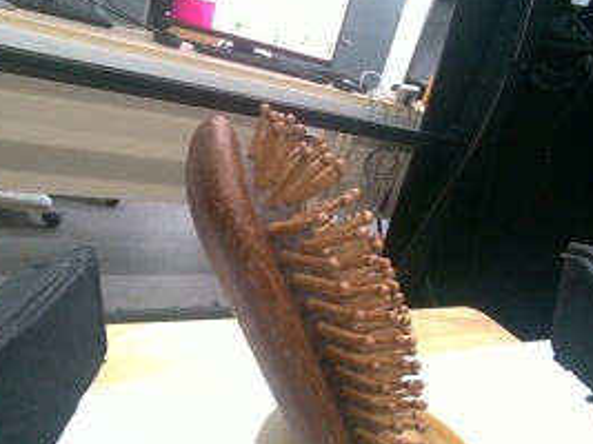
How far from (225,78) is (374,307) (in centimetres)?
122.2

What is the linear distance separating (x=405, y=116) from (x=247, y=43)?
0.58 meters

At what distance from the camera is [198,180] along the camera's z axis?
10.2 centimetres

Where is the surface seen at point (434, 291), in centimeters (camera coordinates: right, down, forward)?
(41.8, 21.4, 148.0)

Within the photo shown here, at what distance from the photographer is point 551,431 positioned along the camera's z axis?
388 millimetres

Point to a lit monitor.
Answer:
(274,7)

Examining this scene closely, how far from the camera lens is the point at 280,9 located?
162.5 cm

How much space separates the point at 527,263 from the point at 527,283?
5.8cm

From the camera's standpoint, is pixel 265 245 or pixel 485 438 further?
pixel 485 438

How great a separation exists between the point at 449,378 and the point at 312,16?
1.51m

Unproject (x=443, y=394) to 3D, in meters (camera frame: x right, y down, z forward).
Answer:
(0.120, 0.142, 0.396)

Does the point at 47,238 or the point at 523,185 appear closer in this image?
the point at 523,185

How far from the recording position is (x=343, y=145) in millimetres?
1579

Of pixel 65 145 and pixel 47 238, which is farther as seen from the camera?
pixel 47 238

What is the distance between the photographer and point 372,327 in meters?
0.11

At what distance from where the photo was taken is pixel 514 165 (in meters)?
1.40

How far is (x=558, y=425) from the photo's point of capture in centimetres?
39.9

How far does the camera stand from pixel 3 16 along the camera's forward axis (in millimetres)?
1034
